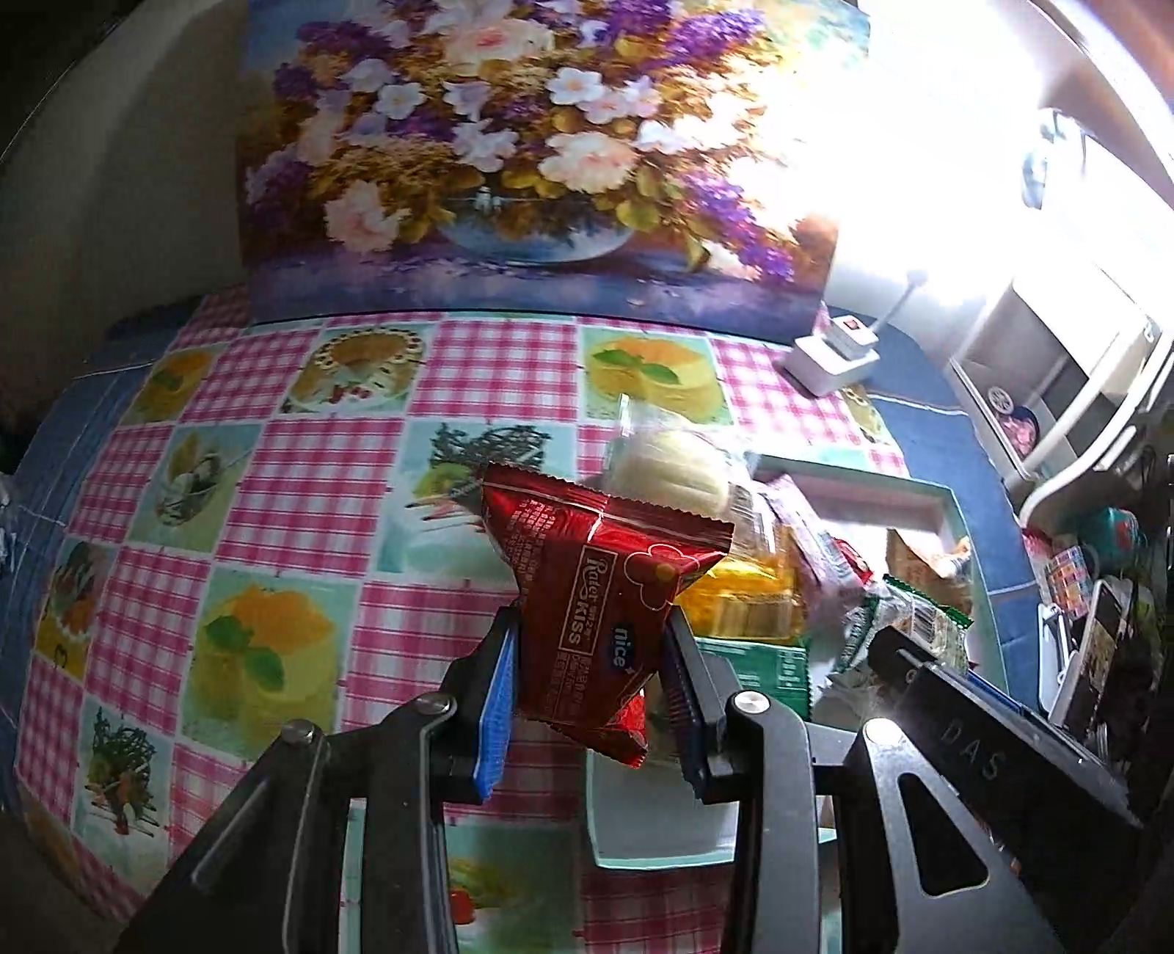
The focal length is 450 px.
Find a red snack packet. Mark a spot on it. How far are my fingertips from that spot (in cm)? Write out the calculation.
Where the fingertips would meet: at (584, 621), depth ~ 13.1 cm
Red snack packet: at (595, 588), depth ~ 11.5 cm
Forward = object depth - fingertip depth = 11.5 - 13.1 = -1.6 cm
Right of the fingertips ~ 0.3 cm
Down from the fingertips ~ -1.3 cm
Distance = sqrt(forward**2 + right**2 + down**2) = sqrt((-1.6)**2 + 0.3**2 + (-1.3)**2) = 2.1 cm
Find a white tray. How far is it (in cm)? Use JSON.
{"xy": [661, 830], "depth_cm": 17.6}
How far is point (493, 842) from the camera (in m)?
0.168
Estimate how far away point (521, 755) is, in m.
0.195
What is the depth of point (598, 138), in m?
0.280
